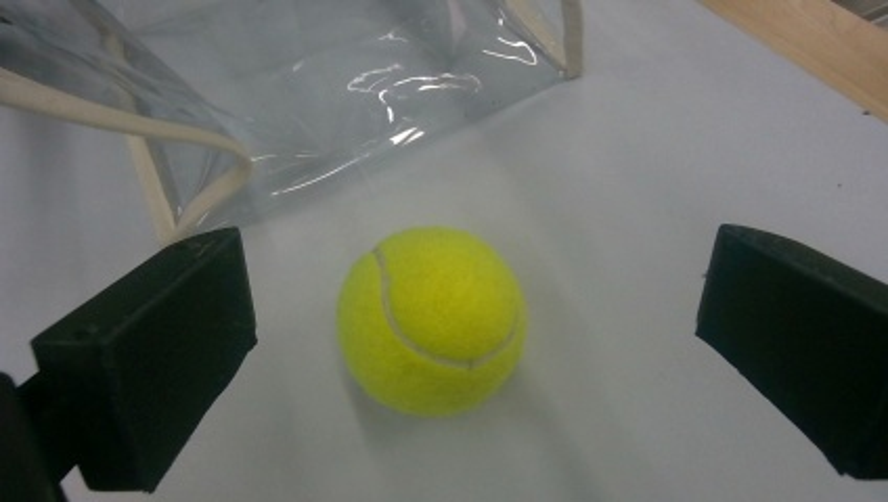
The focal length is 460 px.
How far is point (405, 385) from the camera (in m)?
0.139
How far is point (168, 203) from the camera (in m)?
0.233
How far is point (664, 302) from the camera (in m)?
0.195
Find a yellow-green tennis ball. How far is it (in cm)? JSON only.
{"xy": [430, 314], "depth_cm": 13.4}
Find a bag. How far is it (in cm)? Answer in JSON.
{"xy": [256, 93], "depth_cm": 28.2}
